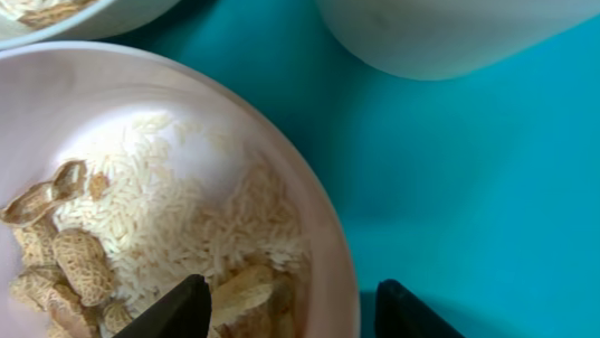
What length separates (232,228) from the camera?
117mm

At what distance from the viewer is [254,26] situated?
0.116 metres

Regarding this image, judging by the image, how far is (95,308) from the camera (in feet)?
0.393

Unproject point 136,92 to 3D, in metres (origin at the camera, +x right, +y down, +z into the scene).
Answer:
(-0.046, -0.022, 0.102)

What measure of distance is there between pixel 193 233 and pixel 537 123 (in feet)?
0.385

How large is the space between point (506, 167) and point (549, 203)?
0.019m

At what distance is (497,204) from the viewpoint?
12.2cm

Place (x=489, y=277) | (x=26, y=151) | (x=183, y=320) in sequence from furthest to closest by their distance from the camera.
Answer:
(x=489, y=277), (x=26, y=151), (x=183, y=320)

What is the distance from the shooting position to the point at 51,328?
0.118 m

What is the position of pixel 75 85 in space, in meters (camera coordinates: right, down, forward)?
(-0.058, -0.022, 0.093)

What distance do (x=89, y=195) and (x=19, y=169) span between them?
0.021 meters

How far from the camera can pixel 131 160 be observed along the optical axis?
11.8 centimetres

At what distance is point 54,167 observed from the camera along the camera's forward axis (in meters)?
0.116

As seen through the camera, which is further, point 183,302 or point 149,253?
point 149,253

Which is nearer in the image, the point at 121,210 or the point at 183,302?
the point at 183,302

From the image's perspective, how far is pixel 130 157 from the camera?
0.118 meters

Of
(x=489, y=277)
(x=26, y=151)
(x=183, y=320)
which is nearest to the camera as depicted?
(x=183, y=320)

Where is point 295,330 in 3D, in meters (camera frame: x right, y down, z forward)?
(-0.001, 0.051, 0.115)

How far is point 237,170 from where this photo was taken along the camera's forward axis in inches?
4.46

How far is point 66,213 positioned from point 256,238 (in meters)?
0.065

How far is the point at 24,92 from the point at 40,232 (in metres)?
0.052

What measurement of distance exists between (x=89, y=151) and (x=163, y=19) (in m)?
0.050

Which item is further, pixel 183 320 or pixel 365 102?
pixel 365 102
